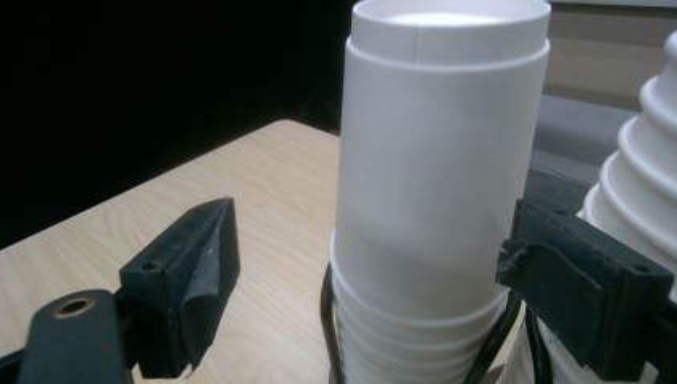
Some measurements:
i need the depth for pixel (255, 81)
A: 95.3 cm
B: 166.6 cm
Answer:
A
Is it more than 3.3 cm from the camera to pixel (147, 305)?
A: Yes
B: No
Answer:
A
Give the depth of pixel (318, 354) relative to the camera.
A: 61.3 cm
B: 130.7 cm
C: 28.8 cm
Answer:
C
